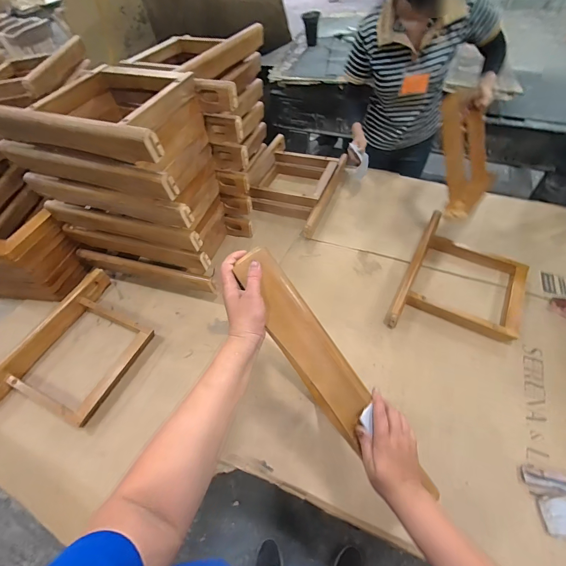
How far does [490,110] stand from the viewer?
1.592 meters

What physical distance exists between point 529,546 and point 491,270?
27.78 inches

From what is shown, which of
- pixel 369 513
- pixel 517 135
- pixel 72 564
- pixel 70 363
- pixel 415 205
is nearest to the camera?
pixel 72 564

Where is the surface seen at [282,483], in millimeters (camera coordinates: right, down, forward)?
(-2, 447, 689)

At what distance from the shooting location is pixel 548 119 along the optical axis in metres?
1.382

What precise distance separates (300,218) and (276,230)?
102mm

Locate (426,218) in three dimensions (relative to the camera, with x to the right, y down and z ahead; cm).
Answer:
(53.1, -24.0, 114.3)

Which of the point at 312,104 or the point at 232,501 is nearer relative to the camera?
the point at 232,501

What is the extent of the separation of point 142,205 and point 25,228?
46.3 centimetres

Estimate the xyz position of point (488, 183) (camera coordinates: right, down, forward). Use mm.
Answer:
(693, -335, 1042)

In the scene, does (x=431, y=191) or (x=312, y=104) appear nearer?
(x=431, y=191)

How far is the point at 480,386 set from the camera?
2.516 ft

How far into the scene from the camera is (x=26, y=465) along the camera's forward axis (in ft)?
2.590

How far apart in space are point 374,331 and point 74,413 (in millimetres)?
823

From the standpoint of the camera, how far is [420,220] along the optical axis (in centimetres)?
114.6

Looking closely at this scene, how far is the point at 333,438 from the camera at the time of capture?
2.375 ft

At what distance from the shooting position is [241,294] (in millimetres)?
434

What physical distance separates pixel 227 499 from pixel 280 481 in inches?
27.16

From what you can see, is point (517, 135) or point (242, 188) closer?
point (242, 188)

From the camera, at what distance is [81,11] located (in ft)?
5.852

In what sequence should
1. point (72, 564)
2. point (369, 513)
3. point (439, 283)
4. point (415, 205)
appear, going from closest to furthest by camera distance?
point (72, 564) < point (369, 513) < point (439, 283) < point (415, 205)

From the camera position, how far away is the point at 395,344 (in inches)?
33.99

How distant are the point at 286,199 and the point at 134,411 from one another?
0.852m
